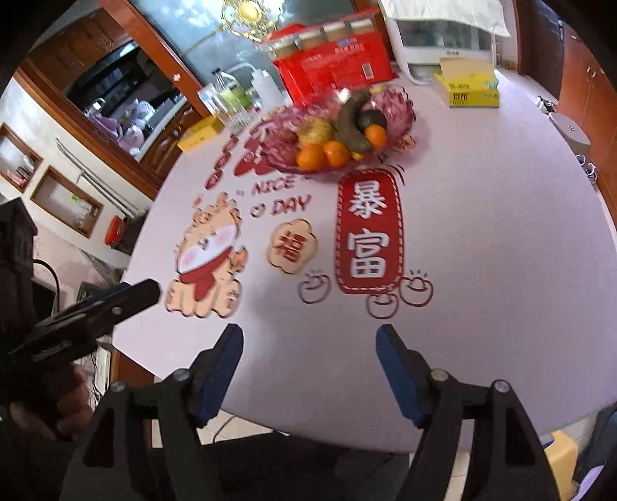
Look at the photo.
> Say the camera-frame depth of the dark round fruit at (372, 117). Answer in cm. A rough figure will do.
31 centimetres
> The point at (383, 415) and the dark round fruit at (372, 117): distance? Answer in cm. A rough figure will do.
42 centimetres
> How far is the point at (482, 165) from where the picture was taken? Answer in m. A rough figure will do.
0.28 metres
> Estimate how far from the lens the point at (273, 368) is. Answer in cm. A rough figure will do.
29 centimetres
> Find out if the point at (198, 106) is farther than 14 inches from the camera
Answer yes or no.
Yes
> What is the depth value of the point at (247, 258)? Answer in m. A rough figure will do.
0.38 metres
